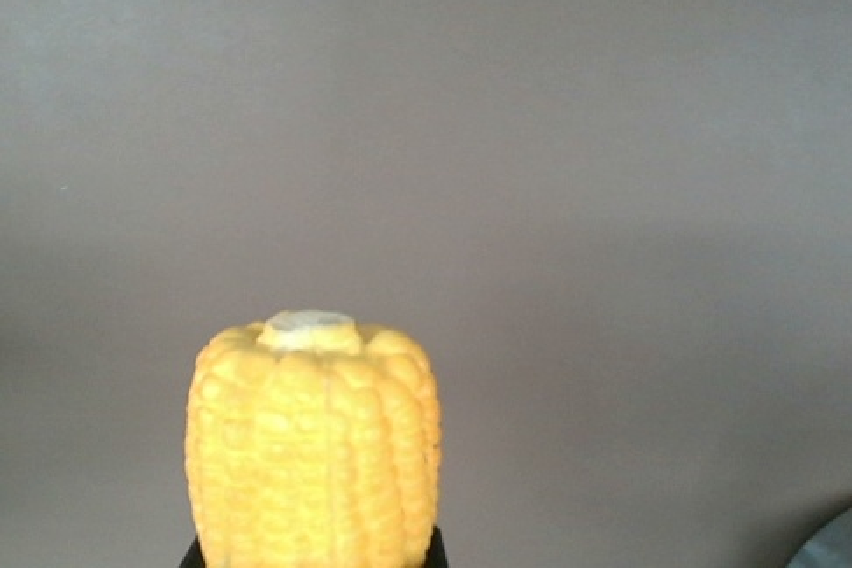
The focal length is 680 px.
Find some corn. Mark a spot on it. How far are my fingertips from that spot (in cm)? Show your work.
Where the fingertips would meet: at (324, 565), depth: about 16.4 cm
Corn: at (312, 416), depth: about 11.6 cm
Ahead = object depth - fingertip depth = 11.6 - 16.4 = -4.8 cm
Right of the fingertips: about 0.1 cm
Down from the fingertips: about -4.3 cm
Straight-line distance = sqrt(ahead^2 + right^2 + down^2) = sqrt((-4.8)^2 + 0.1^2 + (-4.3)^2) = 6.4 cm
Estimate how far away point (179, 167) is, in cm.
45.2
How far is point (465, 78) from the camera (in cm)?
42.5
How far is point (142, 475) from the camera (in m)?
0.524
